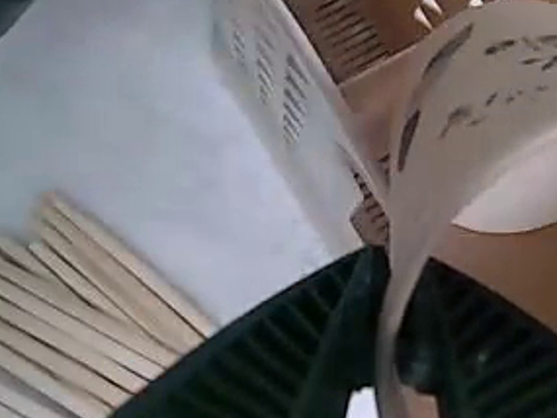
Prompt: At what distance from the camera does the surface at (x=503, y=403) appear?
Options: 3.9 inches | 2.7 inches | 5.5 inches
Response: 3.9 inches

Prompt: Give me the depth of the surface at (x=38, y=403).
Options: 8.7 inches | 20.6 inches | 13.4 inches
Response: 13.4 inches

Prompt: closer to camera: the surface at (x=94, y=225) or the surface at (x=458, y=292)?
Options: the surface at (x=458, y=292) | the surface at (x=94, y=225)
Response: the surface at (x=458, y=292)

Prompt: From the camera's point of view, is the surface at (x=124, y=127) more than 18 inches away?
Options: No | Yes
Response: No

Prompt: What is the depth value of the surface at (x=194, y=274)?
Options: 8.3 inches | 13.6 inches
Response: 13.6 inches

